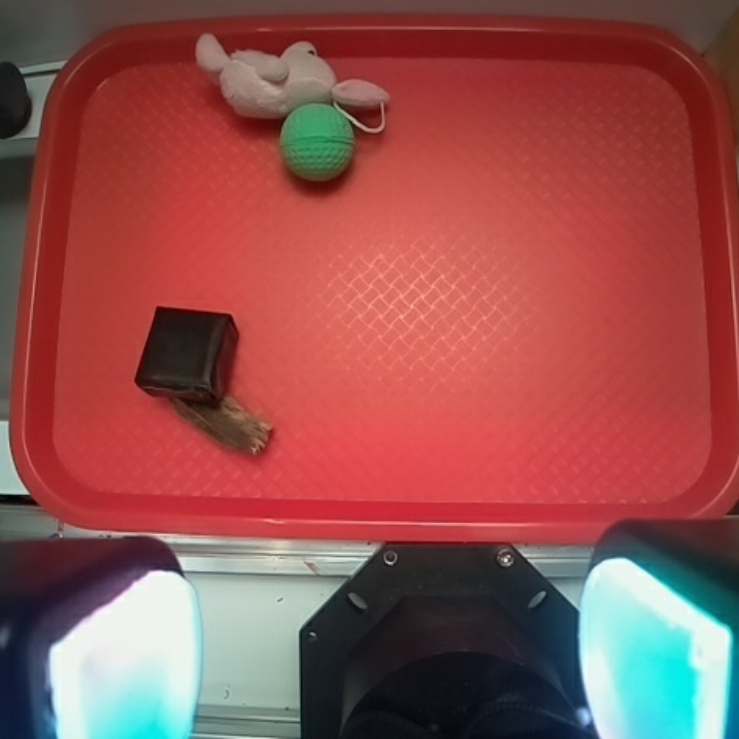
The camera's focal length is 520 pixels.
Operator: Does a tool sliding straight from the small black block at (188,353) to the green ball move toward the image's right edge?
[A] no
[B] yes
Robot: B
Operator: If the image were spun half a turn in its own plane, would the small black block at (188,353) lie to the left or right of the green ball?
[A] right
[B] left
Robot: A
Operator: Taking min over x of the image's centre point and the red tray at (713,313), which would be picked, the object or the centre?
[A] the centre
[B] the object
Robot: A
